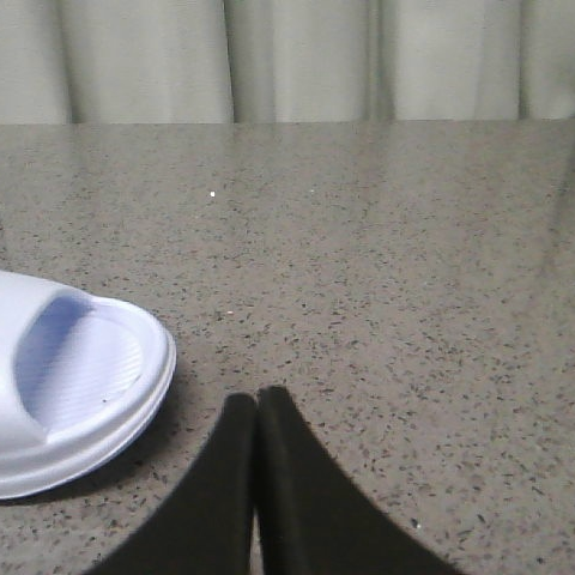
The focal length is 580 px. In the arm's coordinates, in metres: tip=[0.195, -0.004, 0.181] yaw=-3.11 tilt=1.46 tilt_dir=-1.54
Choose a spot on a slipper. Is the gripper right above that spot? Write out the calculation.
Slipper: pixel (12, 380)
Spot straight below the gripper: below the image
Gap right in the image ≈ -0.077 m
Gap up in the image ≈ 0.058 m
Image right, in the arm's axes = (cos(yaw), sin(yaw)) = (cos(-3.11), sin(-3.11)) = (-1.000, -0.032)
Image up, in the arm's axes = (-sin(yaw), cos(yaw)) = (0.032, -1.000)
Move = gap right · image right + gap up · image up = -0.077 · (-1.000, -0.032) + 0.058 · (0.032, -1.000) = (0.079, -0.056) m
New position = tip + move = (0.195, -0.004) + (0.079, -0.056) = (0.274, -0.060) m
Distance to move = √(0.079² + (-0.056)²) = 0.097 m
Lined up (within 0.02 m)? 0.097 ≥ 0.02, so no
